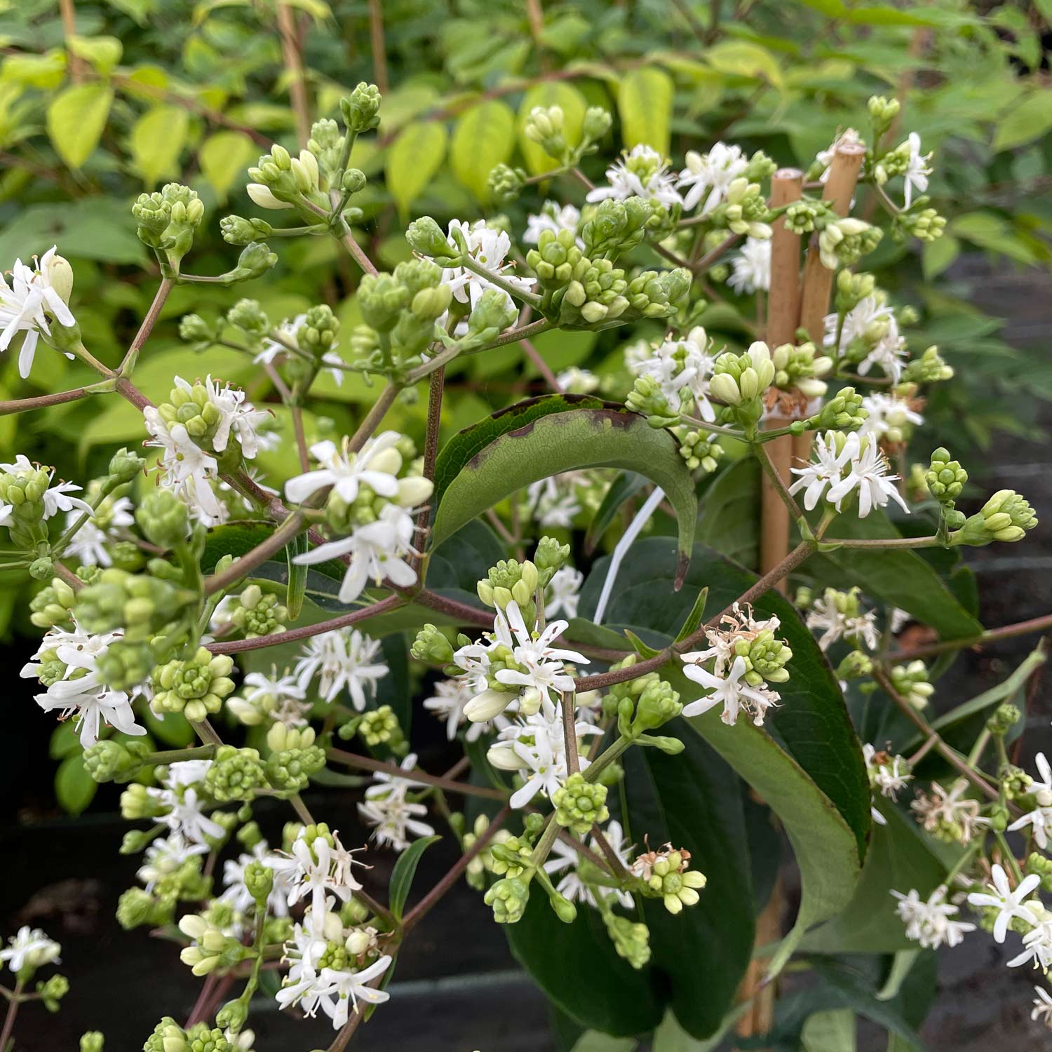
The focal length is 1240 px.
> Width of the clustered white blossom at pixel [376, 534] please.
1.0 inches
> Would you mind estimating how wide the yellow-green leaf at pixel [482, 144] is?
0.9 inches
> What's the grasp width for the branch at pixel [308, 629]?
0.1 inches
